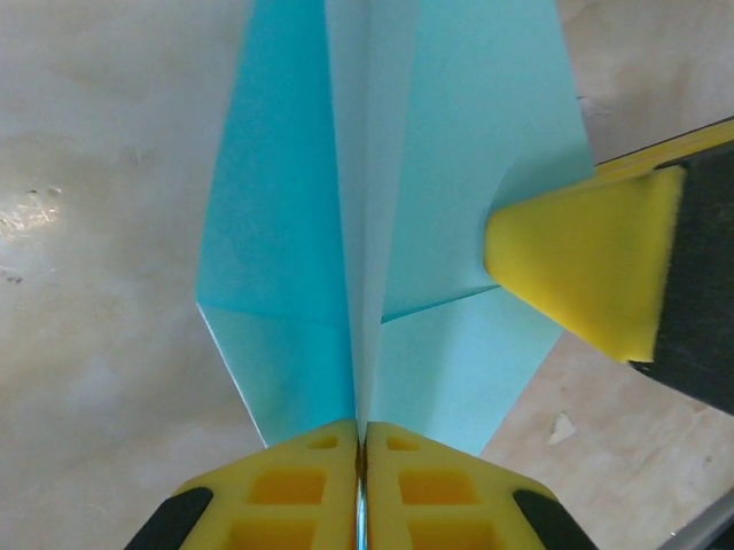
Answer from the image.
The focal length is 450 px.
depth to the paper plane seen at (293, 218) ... 4.2 inches
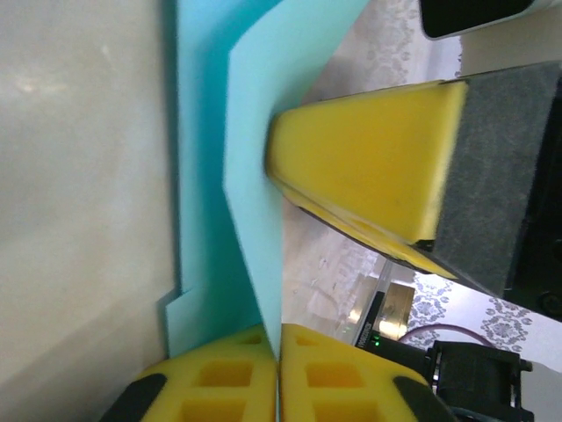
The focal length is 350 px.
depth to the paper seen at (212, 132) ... 2.6 inches
